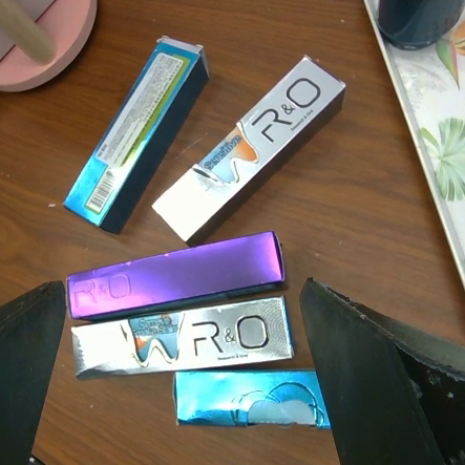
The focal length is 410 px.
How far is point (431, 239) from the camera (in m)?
0.330
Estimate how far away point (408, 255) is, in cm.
33.3
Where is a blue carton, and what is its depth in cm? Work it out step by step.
Position in the image: (106, 192)
Edge pixels: (89, 220), (191, 45)
Apparent span = sqrt((191 - 89)^2 + (220 - 45)^2) = 203 px
True span: about 18.9 cm
Distance from the camera = focal length * true span / apparent span = 410 * 18.9 / 203 = 38.2 cm
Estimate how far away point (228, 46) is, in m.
0.419
